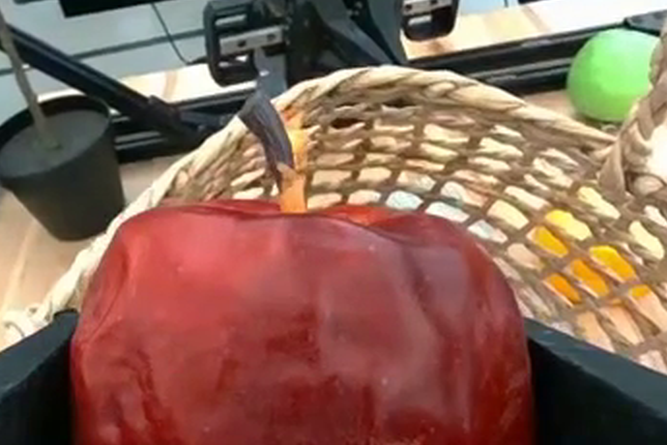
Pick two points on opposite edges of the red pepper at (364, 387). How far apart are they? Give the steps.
True size ≈ 6.1 cm
Edge pixels: (74, 387), (530, 387)
Size in the image = 530 − 74 = 456 px
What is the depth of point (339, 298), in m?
0.077
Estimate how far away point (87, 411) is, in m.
0.080
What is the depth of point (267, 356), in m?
0.075
